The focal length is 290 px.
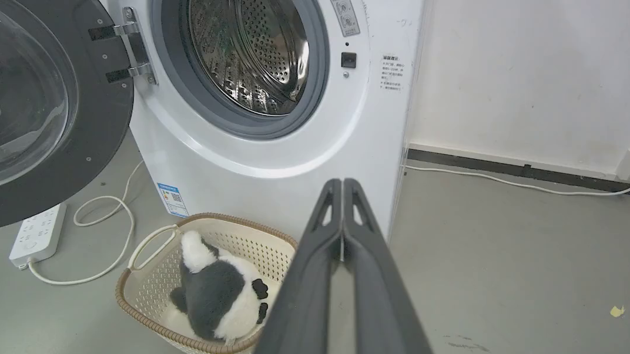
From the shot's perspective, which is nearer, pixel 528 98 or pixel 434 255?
pixel 434 255

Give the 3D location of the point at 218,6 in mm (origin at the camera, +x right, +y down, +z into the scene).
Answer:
(-204, -361, 610)

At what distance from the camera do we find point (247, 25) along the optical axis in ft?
2.304

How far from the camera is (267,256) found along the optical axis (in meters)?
0.632

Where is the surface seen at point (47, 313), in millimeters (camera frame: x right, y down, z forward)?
(-583, 298, 647)

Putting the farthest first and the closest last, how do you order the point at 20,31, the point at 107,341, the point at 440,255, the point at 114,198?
1. the point at 114,198
2. the point at 440,255
3. the point at 107,341
4. the point at 20,31

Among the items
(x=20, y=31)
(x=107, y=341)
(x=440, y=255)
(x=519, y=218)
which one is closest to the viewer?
(x=20, y=31)

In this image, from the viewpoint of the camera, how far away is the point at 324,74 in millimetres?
452

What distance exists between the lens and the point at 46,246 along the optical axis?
768 mm

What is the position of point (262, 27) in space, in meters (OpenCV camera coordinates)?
(-0.133, -0.379, 0.730)

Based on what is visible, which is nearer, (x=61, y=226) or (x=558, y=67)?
(x=558, y=67)

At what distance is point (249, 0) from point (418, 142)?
683 millimetres

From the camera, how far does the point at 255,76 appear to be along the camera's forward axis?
2.510 ft

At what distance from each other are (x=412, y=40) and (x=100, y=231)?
931 millimetres

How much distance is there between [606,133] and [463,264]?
23.98 inches

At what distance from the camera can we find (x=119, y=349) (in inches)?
22.58

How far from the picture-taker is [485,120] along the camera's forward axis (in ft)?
2.884

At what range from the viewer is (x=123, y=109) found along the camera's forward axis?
0.565 meters

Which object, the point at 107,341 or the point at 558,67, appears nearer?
the point at 107,341

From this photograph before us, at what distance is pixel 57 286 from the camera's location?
702mm

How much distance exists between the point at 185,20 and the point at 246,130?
238 millimetres

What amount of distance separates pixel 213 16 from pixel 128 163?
2.568 ft

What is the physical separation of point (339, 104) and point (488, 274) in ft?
1.783
